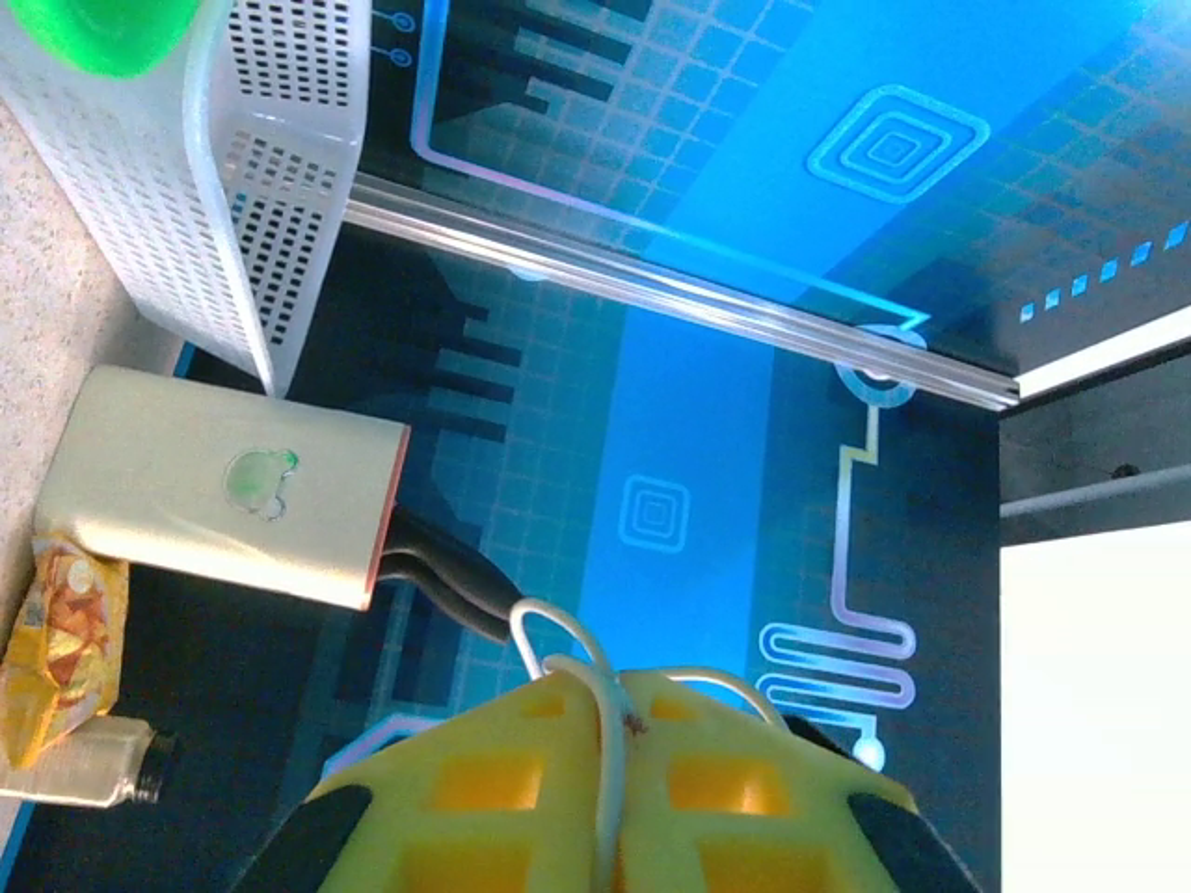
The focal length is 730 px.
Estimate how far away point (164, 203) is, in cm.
32.3
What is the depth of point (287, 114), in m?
0.577
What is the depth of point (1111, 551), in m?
1.840
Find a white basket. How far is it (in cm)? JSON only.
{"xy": [205, 168], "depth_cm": 27.0}
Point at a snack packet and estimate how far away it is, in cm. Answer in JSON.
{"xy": [60, 674], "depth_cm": 42.1}
